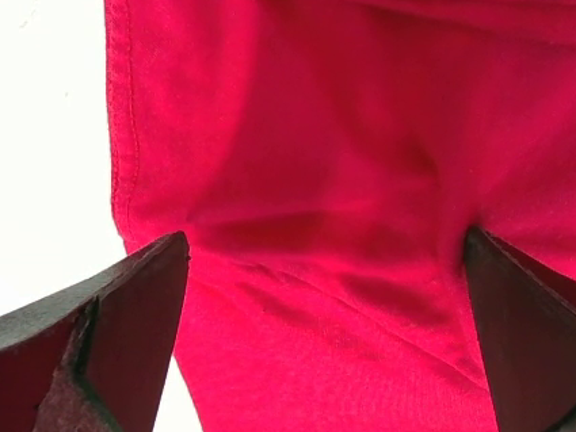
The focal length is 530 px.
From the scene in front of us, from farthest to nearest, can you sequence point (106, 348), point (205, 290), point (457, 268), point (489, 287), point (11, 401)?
1. point (205, 290)
2. point (457, 268)
3. point (489, 287)
4. point (106, 348)
5. point (11, 401)

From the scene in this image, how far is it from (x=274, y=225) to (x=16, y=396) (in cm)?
9.5

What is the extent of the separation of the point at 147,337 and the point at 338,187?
0.064 meters

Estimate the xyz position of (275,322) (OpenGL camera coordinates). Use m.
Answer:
(-0.004, -0.035, -0.181)

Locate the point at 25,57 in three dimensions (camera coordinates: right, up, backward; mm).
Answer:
(-79, 48, -163)

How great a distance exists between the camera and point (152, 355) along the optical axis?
0.407 ft

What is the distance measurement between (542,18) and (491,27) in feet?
0.038

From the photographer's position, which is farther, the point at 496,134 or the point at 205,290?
the point at 205,290

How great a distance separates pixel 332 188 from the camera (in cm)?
15.1

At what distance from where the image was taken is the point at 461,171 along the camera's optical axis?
13.7cm

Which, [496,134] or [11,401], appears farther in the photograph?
[496,134]

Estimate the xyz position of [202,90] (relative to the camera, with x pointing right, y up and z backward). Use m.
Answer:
(-0.024, 0.035, -0.149)

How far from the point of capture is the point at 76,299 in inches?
3.90

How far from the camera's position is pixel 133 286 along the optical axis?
0.113m

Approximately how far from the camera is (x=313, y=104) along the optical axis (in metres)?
0.143

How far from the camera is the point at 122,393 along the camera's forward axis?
0.108m

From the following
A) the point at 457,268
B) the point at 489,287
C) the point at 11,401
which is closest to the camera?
the point at 11,401

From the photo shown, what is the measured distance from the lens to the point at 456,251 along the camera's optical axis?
0.486ft

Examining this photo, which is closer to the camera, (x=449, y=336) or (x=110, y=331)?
(x=110, y=331)

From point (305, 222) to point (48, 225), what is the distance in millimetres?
96

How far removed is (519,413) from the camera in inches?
4.22

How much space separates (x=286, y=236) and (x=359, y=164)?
0.105ft
